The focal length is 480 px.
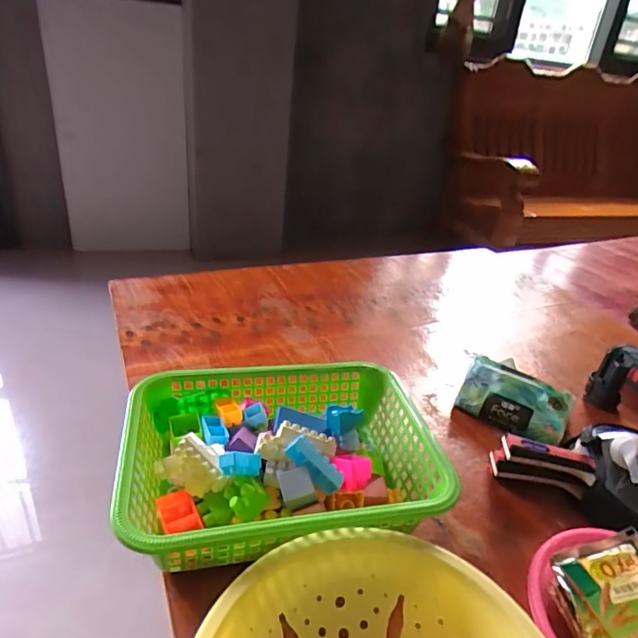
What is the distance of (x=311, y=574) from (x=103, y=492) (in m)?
0.83

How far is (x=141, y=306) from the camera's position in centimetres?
81.6

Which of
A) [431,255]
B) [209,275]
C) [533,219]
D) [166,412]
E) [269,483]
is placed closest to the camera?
[269,483]

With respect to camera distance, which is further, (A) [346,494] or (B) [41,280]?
(B) [41,280]

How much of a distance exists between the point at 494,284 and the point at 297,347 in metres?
0.81

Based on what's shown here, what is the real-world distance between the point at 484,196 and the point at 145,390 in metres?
2.48

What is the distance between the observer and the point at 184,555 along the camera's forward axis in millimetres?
400

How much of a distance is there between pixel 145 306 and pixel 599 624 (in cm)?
72.7

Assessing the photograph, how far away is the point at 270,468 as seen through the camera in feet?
1.49

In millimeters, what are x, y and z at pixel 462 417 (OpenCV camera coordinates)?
(196, 134, 653)

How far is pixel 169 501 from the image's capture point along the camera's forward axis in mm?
454

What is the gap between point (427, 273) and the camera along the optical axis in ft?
3.94

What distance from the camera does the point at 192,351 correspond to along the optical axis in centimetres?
71.6

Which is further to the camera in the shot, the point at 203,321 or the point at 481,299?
the point at 481,299

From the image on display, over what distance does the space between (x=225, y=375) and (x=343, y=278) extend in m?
0.48

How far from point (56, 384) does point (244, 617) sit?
4.575 ft

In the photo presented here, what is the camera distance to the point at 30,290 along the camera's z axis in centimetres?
192.5

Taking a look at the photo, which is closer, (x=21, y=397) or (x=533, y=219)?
(x=21, y=397)

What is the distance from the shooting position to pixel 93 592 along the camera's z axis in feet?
3.00

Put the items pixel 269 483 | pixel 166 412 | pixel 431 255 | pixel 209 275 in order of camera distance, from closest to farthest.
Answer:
pixel 269 483 → pixel 166 412 → pixel 209 275 → pixel 431 255

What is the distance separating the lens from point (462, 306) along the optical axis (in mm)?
1372

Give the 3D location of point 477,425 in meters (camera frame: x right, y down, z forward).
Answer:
(0.211, 0.142, 0.641)

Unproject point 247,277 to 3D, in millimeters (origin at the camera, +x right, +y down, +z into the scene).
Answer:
(-138, -81, 932)
